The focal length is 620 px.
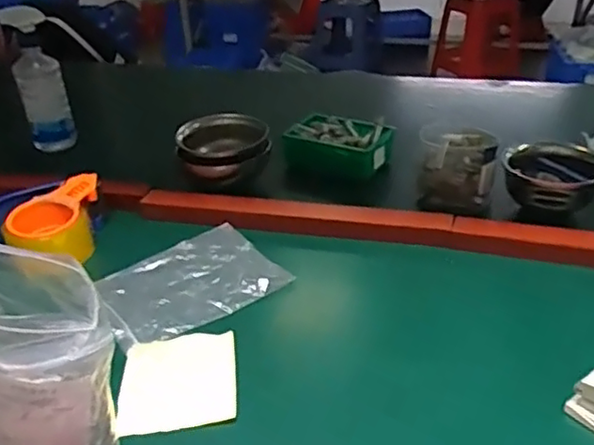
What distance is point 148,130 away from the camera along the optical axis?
2052 mm

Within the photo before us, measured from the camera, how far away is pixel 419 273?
67.8 cm

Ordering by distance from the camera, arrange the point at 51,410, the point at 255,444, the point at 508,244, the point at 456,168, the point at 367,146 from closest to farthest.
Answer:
1. the point at 51,410
2. the point at 255,444
3. the point at 508,244
4. the point at 456,168
5. the point at 367,146

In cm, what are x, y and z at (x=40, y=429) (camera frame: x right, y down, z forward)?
(-16.1, 13.1, 38.8)

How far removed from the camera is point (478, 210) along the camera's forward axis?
0.802 meters

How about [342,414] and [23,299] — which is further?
[342,414]

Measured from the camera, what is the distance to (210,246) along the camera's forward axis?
2.357 ft

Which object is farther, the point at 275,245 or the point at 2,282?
the point at 275,245

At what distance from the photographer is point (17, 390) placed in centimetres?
37.9

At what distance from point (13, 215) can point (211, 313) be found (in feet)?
0.921

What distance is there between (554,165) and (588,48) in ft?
6.617

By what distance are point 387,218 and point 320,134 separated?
0.618 feet

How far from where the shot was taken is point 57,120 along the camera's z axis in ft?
3.247

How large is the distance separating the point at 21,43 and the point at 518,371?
31.74 inches

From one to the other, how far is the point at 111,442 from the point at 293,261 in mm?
330

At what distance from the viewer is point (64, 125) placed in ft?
3.297

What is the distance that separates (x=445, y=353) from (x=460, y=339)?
0.024 m

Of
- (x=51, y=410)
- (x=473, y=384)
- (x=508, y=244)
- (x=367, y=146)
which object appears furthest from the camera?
(x=367, y=146)

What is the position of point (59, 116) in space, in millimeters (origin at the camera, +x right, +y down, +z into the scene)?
(-369, -163, 993)

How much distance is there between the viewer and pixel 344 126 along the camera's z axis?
0.927 m

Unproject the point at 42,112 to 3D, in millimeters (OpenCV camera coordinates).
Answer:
(-385, -166, 968)

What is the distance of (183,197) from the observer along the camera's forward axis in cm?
84.3

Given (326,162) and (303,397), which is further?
(326,162)
